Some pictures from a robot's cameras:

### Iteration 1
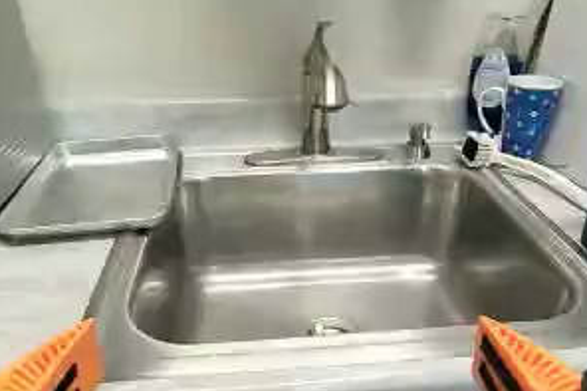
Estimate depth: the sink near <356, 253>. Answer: About 90.7 centimeters
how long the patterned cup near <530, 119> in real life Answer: About 13.9 centimeters

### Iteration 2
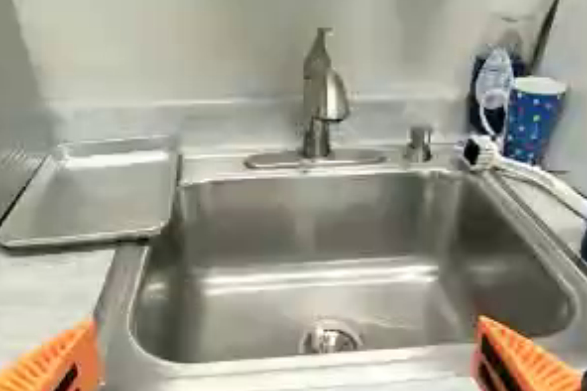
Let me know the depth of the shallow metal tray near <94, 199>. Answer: About 76.0 centimeters
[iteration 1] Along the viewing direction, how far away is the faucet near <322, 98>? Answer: About 61.9 centimeters
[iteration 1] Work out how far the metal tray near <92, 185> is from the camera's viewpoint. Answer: About 78.5 centimeters
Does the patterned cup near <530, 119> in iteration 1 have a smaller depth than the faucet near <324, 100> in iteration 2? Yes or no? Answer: No
